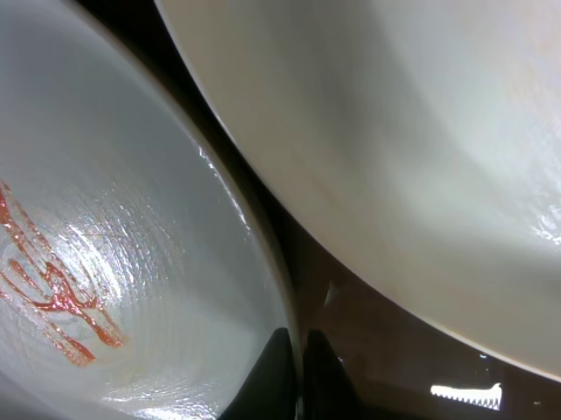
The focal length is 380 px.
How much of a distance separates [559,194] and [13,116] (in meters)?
0.132

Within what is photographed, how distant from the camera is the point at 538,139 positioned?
0.221 feet

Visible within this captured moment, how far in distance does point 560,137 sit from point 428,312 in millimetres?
41

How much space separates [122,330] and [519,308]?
114mm

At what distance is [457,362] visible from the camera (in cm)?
10.5

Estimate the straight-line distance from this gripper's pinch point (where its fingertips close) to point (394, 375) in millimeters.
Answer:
41

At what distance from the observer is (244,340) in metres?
0.109

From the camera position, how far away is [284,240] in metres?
0.100

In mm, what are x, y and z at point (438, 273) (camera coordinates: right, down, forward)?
(33, 13, 77)

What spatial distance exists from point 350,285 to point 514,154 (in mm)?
52

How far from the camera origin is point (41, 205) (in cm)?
11.5

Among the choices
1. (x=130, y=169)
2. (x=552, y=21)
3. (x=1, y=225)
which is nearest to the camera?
(x=552, y=21)

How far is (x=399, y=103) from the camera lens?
0.239 ft

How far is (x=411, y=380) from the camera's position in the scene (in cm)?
11.4

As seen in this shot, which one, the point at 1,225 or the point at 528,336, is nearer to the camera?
the point at 528,336

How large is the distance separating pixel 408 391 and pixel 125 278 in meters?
0.094

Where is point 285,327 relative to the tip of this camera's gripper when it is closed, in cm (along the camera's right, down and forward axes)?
(-0.3, -0.3, 0.6)

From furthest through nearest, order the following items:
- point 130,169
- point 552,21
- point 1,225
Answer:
point 1,225 → point 130,169 → point 552,21

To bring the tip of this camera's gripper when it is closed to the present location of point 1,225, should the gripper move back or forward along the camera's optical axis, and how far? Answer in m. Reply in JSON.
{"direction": "forward", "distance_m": 0.028}

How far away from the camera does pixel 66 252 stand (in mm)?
119

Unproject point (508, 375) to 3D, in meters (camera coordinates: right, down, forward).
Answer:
(0.063, 0.046, 0.101)

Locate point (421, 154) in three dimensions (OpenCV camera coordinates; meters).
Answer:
(0.029, -0.011, 0.076)

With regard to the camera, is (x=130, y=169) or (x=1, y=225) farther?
(x=1, y=225)

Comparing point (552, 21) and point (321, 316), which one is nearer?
point (552, 21)

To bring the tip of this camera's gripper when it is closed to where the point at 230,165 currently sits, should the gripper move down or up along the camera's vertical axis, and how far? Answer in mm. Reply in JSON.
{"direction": "up", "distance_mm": 45}

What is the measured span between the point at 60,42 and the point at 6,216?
0.202ft

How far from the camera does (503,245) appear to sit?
0.254 ft
